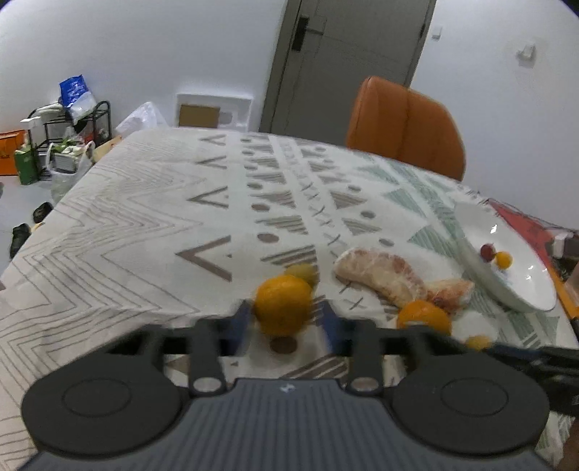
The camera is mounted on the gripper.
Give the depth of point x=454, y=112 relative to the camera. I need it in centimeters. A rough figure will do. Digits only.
107
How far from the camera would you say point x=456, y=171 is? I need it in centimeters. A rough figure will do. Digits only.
74
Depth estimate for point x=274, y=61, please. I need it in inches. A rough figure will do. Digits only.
51
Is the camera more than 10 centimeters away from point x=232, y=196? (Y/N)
Y.
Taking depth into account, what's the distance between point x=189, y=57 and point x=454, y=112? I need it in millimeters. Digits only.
1479
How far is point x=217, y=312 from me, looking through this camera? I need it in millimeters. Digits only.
169
